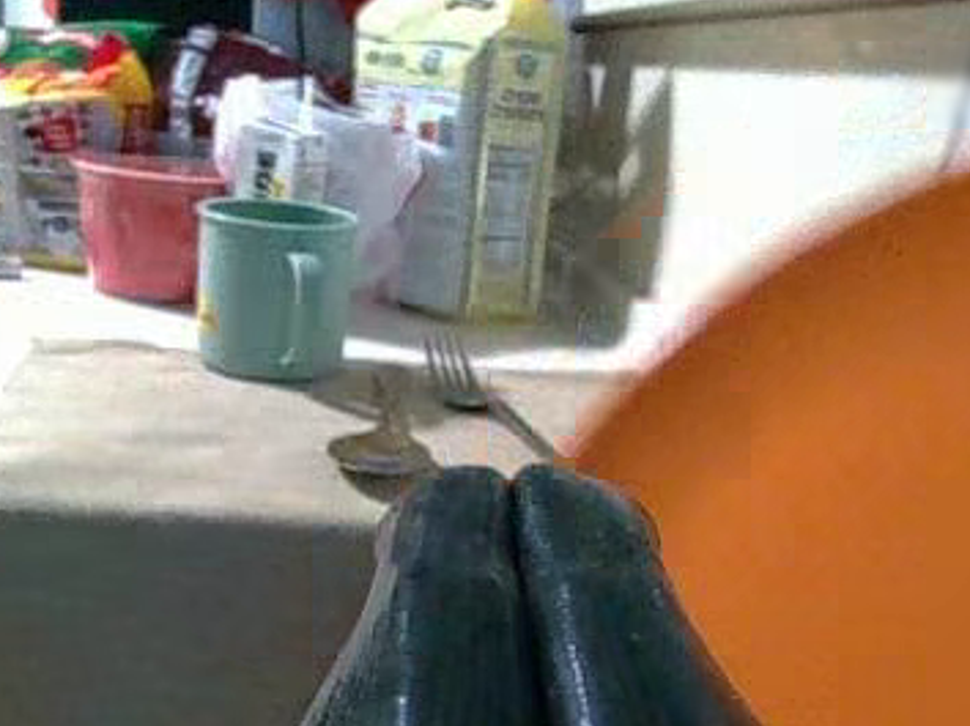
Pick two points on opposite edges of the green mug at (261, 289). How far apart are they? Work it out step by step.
Physical size ≈ 7.7 cm
Opposite edges: (198, 289), (349, 289)
Size in pixels = 349 − 198 = 151 px
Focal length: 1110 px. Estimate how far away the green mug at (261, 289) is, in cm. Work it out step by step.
Distance from the camera = focal length × physical size ÷ size in pixels = 1110 × 7.7 ÷ 151 = 56.6 cm
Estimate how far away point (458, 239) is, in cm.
72.8
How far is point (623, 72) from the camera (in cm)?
79.3
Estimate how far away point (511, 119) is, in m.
0.711
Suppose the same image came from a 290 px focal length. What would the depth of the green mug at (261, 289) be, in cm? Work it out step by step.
Distance from the camera = focal length × physical size ÷ size in pixels = 290 × 7.7 ÷ 151 = 14.8 cm
